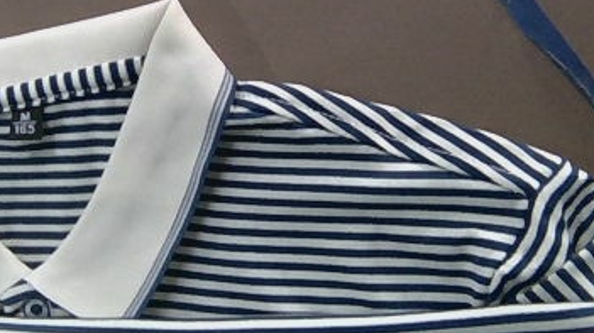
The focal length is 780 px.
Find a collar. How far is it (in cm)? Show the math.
Location: (102, 272)
Edge pixels: (7, 39), (72, 313)
Apparent span = √((72 - 7)² + (313 - 39)²) = 282 px
Physical span ≈ 11.6 cm
Distance from the camera = focal length × physical span / apparent span = 780 × 11.6 / 282 = 32.1 cm
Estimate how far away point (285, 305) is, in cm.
29.5
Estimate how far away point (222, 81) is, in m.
0.299
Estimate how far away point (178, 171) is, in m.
0.304
